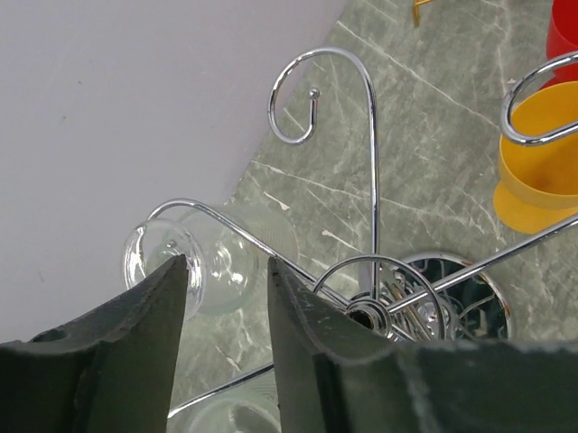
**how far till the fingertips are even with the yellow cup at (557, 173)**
0.176 m

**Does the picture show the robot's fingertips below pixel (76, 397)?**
no

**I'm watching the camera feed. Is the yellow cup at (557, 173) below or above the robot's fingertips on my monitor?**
above

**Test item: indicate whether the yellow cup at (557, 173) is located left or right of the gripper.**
right

